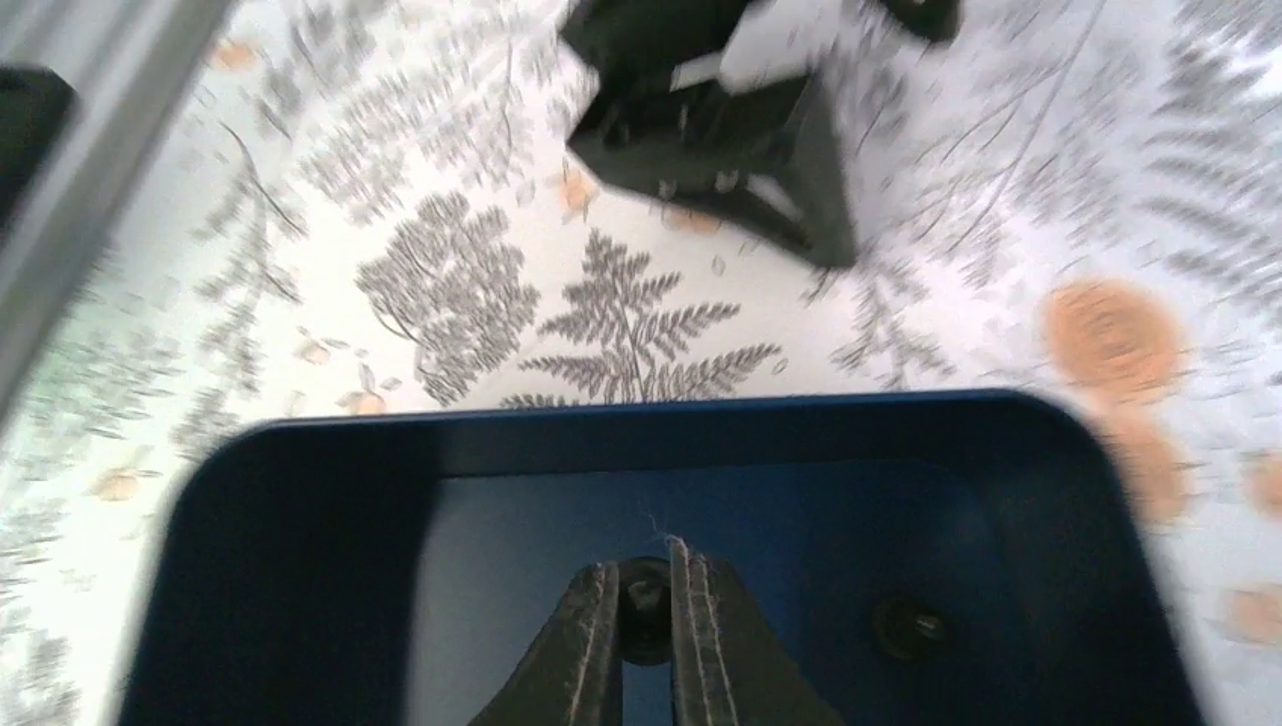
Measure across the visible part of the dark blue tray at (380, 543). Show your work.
Actual size ≈ 18.1 cm
Edge pixels: (162, 558), (1143, 558)
Apparent size = 1143 − 162 = 981 px
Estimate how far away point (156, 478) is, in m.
0.185
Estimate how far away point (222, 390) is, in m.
0.195
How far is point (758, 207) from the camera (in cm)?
19.1
